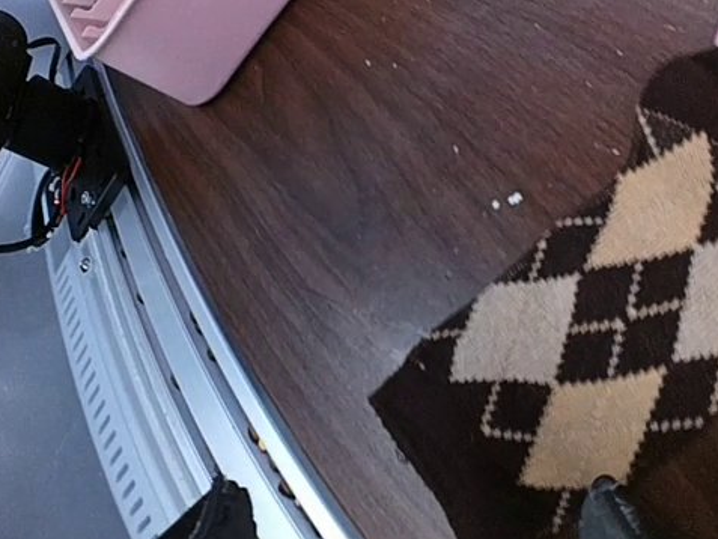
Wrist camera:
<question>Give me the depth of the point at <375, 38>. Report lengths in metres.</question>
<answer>0.22 metres or so.</answer>
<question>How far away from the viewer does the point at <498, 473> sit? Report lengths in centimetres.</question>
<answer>I'd estimate 14 centimetres.</answer>
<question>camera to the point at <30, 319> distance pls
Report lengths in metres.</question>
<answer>Roughly 0.36 metres from the viewpoint.</answer>
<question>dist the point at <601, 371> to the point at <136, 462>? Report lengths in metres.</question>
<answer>That's roughly 0.23 metres.</answer>
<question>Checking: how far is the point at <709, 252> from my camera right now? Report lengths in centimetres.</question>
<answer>Roughly 12 centimetres from the viewpoint.</answer>
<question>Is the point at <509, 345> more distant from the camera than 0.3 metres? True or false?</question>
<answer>False.</answer>
